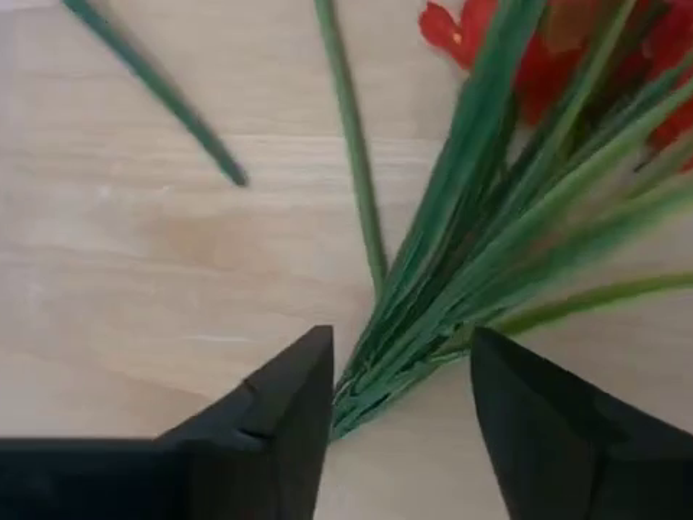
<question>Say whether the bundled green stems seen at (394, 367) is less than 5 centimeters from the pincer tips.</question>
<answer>yes</answer>
